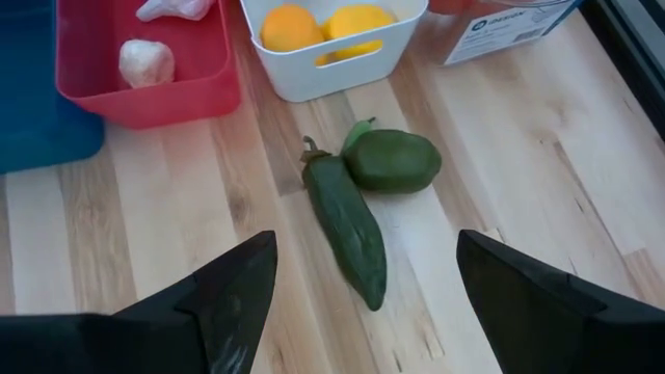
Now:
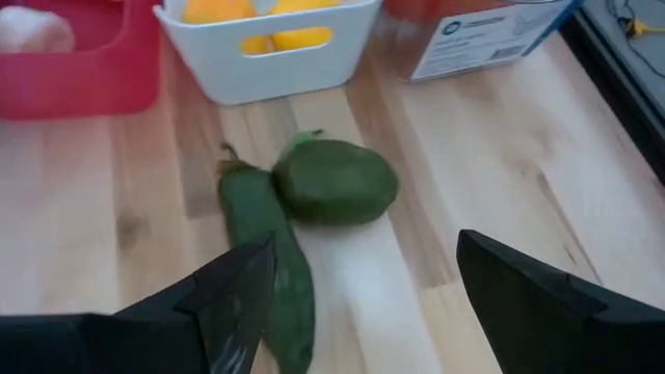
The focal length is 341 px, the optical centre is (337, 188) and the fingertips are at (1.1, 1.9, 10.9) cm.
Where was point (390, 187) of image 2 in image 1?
[434, 164]
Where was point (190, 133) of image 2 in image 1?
[270, 126]
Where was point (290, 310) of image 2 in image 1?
[368, 260]
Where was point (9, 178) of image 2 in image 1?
[145, 171]
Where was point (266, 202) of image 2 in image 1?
[343, 181]
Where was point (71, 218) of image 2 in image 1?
[194, 200]
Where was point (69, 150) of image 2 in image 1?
[182, 146]
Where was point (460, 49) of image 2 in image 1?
[487, 38]
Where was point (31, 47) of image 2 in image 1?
[149, 73]
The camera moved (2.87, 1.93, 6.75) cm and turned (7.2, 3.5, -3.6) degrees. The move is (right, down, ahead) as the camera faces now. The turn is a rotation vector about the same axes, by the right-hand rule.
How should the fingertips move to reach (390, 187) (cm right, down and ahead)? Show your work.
Match in image 1: (434, 164)
Lens distortion: small
Without the rotation = (434, 164) rotated by (-7.2, -3.5, 3.6) degrees = (412, 212)
Parallax in y = 212 - 187 = 25 px
Pixels from centre = 212 - 188 = 24 px
Depth = (focal length × move down - pixels from centre × move ahead) / parallax = (341 × 1.93 - 24 × 6.75) / 25 = (658.13 - 162) / 25 = 496.13 / 25 = 19.8 cm
Right of the camera = (x - centre x) × depth / focal length = (390 - 337) × 19.8 / 341 = 3.1 cm
Down from the camera = (y - centre y) × depth / focal length = (187 - 188) × 19.8 / 341 = -0.1 cm
Offset = (right, down, depth) - fingertips = (3.1, -0.1, 19.8) - (1.1, 1.9, 10.9) = (2.0, -2.0, 8.9) cm
Is that point where the fingertips would close? no
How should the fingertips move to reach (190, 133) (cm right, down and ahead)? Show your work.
Match in image 1: (270, 126)
Lens distortion: small
Without the rotation = (270, 126) rotated by (-7.2, -3.5, 3.6) degrees = (252, 164)
Parallax in x = 252 - 190 = 62 px
Pixels from centre = 252 - 337 = -85 px
Depth = (focal length × move right - pixels from centre × move ahead) / parallax = (341 × 2.87 - (-85) × 6.75) / 62 = (978.67 - (-573.75)) / 62 = 1552.42 / 62 = 25.0 cm
Right of the camera = (x - centre x) × depth / focal length = (190 - 337) × 25.0 / 341 = -10.8 cm
Down from the camera = (y - centre y) × depth / focal length = (133 - 188) × 25.0 / 341 = -4.0 cm
Offset = (right, down, depth) - fingertips = (-10.8, -4.0, 25.0) - (1.1, 1.9, 10.9) = (-11.9, -5.9, 14.1) cm
Is that point where the fingertips would close? no
